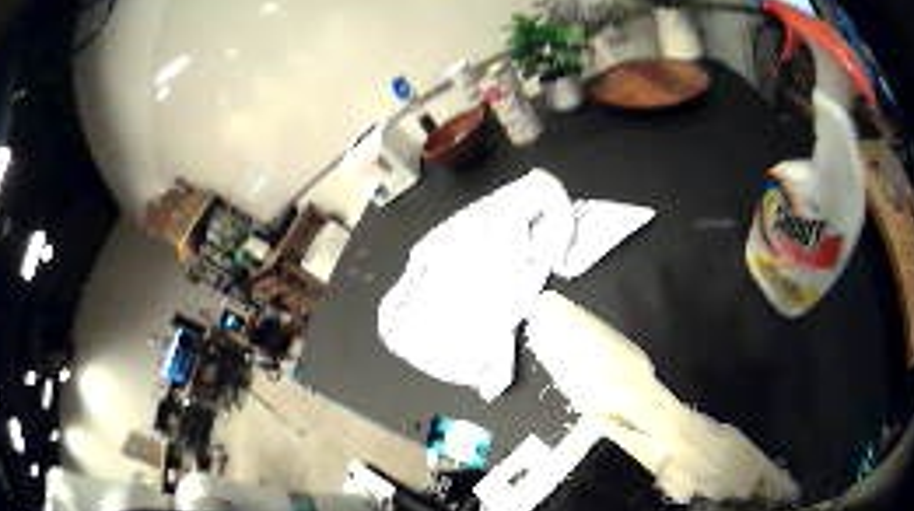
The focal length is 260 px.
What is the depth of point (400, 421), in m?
0.368
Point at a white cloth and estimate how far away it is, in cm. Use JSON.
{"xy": [478, 274], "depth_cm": 39.9}
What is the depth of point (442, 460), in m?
0.813
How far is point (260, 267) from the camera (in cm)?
147.3
